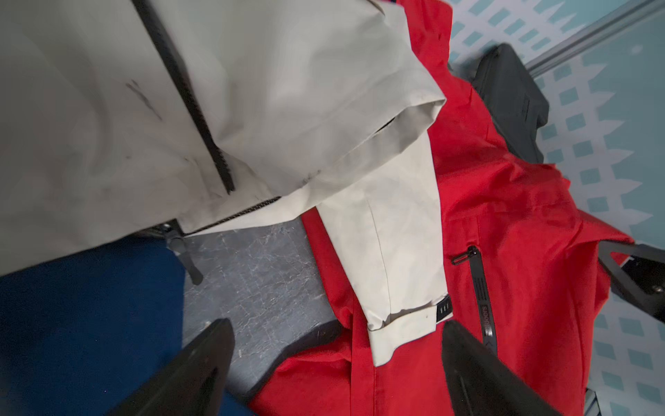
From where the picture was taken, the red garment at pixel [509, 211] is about 0.297 m away.
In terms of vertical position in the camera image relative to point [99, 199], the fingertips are further down.
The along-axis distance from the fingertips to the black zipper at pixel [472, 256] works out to 0.174 m.
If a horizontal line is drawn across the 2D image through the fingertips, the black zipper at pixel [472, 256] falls above it.
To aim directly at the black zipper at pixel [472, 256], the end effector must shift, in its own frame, down.
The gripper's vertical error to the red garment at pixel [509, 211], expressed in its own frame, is 0.056 m down.
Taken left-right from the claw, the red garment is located 0.222 m right.
